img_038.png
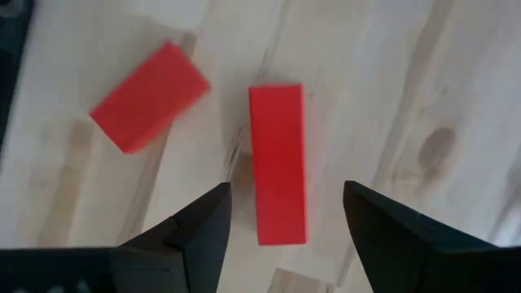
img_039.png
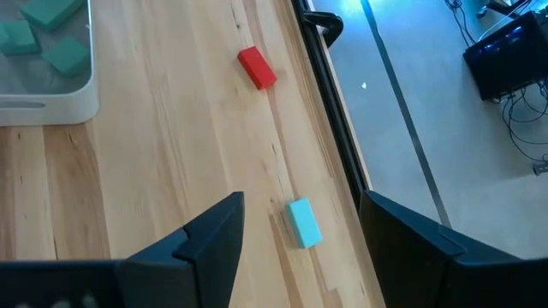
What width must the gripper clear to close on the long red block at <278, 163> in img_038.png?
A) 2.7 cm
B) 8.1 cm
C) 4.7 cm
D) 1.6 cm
A
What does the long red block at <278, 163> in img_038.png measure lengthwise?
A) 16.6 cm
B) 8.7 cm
B
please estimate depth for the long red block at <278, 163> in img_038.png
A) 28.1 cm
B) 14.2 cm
B
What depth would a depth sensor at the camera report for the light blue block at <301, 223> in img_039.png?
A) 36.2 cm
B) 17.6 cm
A
